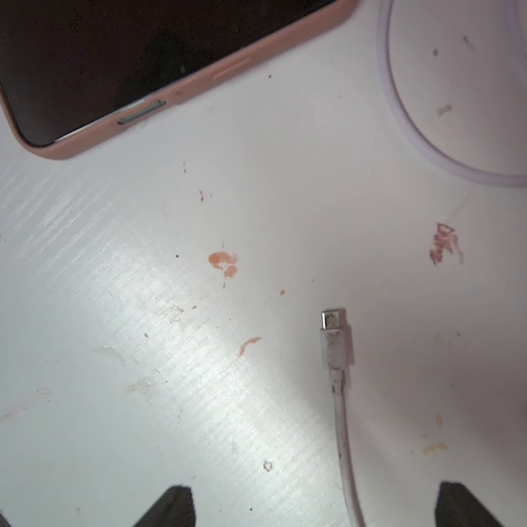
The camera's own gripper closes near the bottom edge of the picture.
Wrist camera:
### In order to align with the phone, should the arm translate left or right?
To center on the phone, the arm must translate left.

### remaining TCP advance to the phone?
The forward offset of the phone from the gripper's fingertips along the gripper's pointing direction is 11 centimetres.

